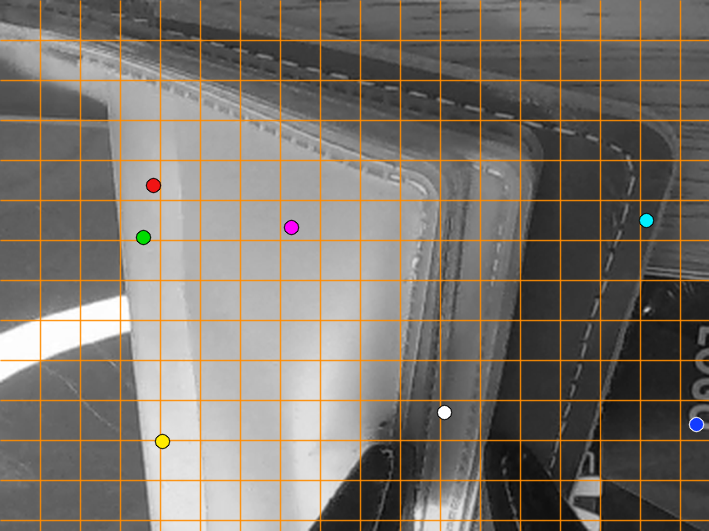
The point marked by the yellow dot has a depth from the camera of 0.123 m.
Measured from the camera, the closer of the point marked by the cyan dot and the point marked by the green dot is the point marked by the cyan dot.
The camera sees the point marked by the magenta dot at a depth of 0.088 m.
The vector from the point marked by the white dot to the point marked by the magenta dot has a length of 0.029 m.
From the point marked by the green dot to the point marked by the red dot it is 0.009 m.
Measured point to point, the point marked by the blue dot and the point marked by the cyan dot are 0.028 m apart.
